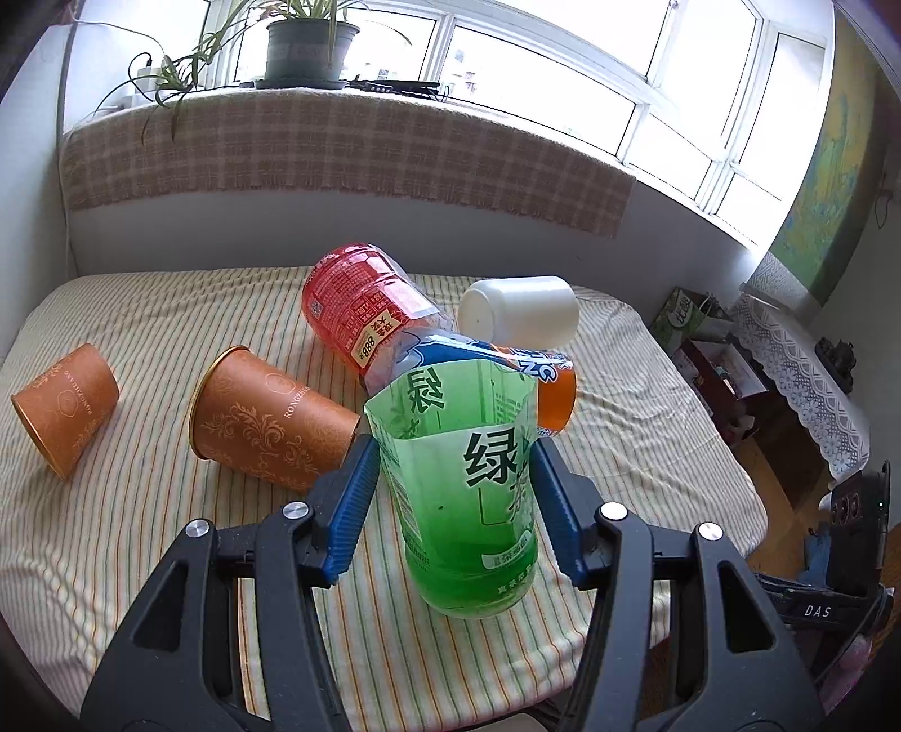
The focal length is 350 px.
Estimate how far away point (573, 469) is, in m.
0.246
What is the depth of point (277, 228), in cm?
39.7
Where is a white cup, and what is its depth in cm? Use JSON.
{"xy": [533, 313], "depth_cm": 28.1}
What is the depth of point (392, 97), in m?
0.344
